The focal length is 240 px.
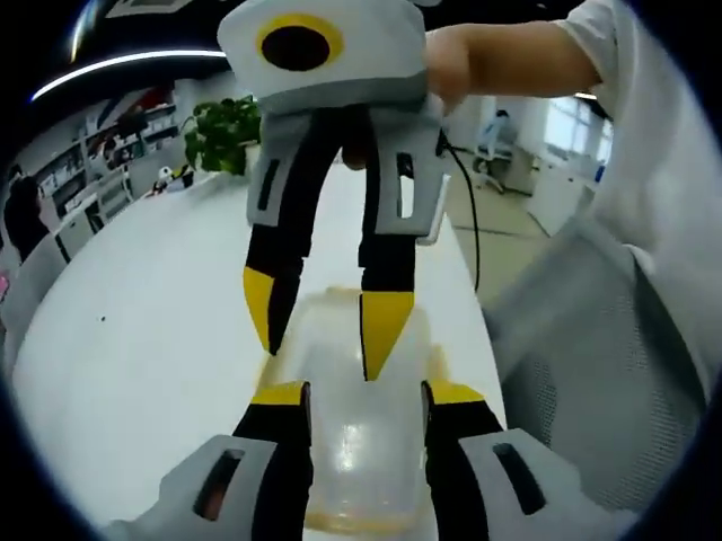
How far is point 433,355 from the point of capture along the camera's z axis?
0.769 ft

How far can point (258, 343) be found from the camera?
235 mm

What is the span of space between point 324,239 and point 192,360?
0.273 meters

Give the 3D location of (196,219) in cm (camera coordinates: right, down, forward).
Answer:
(-40.4, -12.3, 45.5)

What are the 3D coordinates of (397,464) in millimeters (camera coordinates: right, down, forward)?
(25, 160, 148)

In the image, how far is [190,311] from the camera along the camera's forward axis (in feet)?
0.837

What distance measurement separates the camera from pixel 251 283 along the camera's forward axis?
11.2 cm

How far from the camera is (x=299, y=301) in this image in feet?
0.936

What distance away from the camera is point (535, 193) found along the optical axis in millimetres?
2362

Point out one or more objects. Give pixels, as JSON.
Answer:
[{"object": "long white table", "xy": [147, 327]}, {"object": "clear plastic food container", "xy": [359, 440]}]

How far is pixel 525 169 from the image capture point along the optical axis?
2.532 meters

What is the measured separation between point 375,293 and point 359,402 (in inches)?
5.77

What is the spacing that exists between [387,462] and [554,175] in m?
2.996

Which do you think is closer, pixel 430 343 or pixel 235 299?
pixel 430 343

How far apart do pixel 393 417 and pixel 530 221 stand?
296.1 cm

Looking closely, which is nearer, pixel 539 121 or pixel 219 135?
pixel 219 135

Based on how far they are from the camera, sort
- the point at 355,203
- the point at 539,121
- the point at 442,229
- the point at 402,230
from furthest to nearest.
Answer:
the point at 539,121
the point at 355,203
the point at 442,229
the point at 402,230

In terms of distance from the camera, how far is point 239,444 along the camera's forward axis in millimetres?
50
